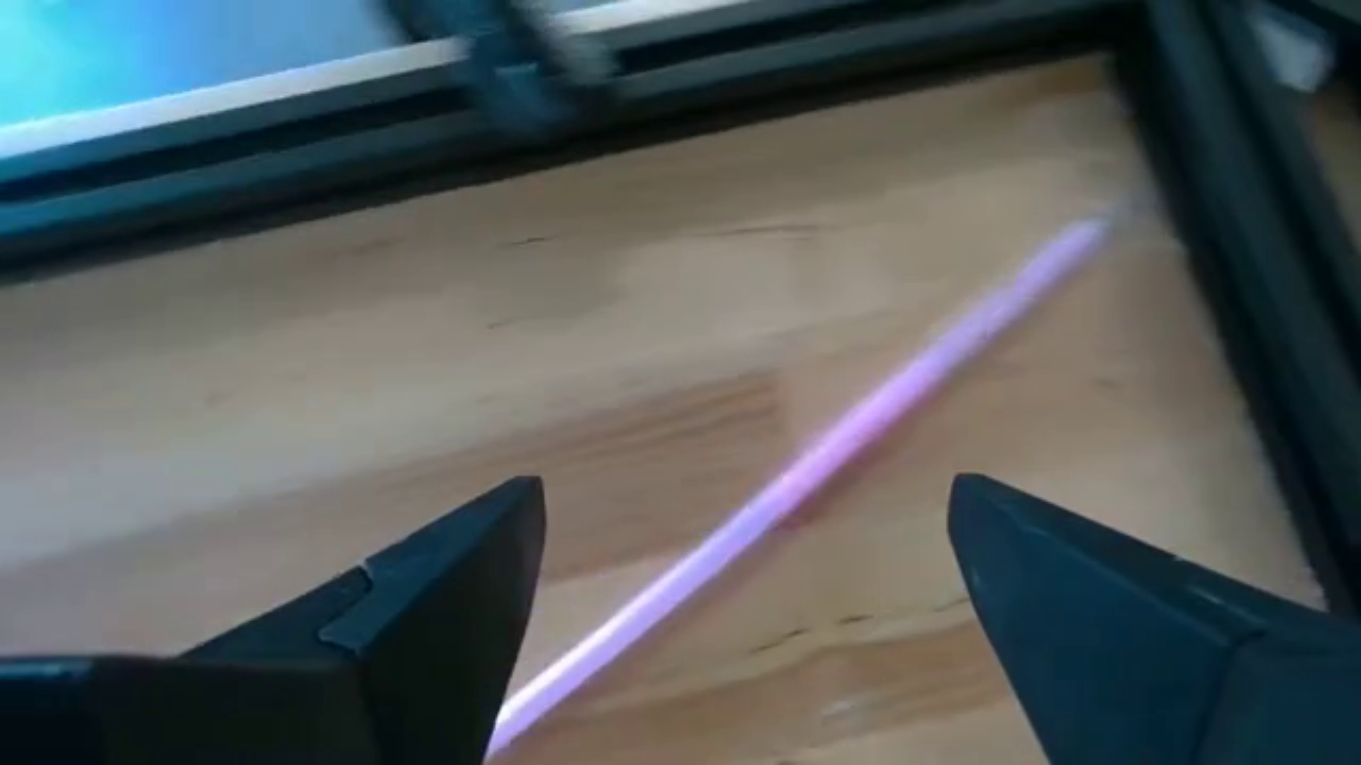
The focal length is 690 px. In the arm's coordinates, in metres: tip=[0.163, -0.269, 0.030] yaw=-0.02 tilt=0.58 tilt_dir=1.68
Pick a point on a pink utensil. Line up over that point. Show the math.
Pink utensil: pixel (841, 438)
Spot straight below the gripper: (753, 510)
Error right in the image ~ 0.020 m
Error up in the image ~ 0.016 m
Image right, in the arm's axes = (cos(yaw), sin(yaw)) = (cos(-0.02), sin(-0.02)) = (1.000, -0.020)
Image up, in the arm's axes = (-sin(yaw), cos(yaw)) = (0.020, 1.000)
Move = error right * image right + error up * image up = 0.020 * (1.000, -0.020) + 0.016 * (0.020, 1.000) = (0.020, 0.016) m
New position = tip + move = (0.163, -0.269) + (0.020, 0.016) = (0.183, -0.253) m
Length of the move = sqrt(0.020**2 + 0.016**2) = 0.026 m
Lined up to begin with (within 0.02 m)? 0.026 >= 0.02, so no
